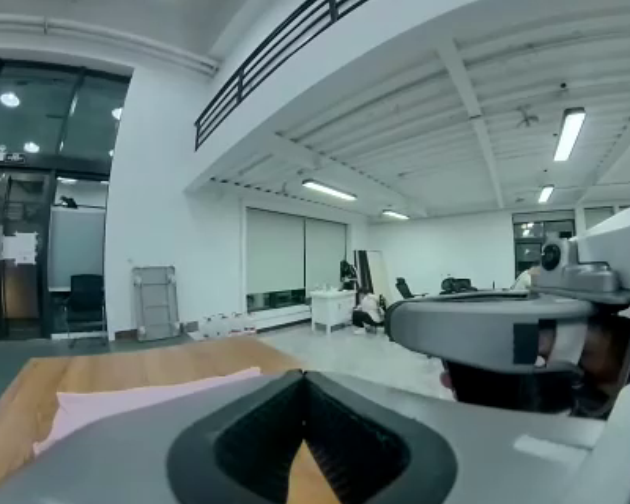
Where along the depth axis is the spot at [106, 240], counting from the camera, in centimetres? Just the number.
280.4

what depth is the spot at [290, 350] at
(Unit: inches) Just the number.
147.6

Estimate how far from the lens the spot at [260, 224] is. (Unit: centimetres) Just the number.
499.5

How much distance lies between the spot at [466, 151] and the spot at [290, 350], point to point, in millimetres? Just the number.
3961

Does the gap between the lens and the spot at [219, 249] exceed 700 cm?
Nope

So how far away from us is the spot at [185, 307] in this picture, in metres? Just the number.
3.582

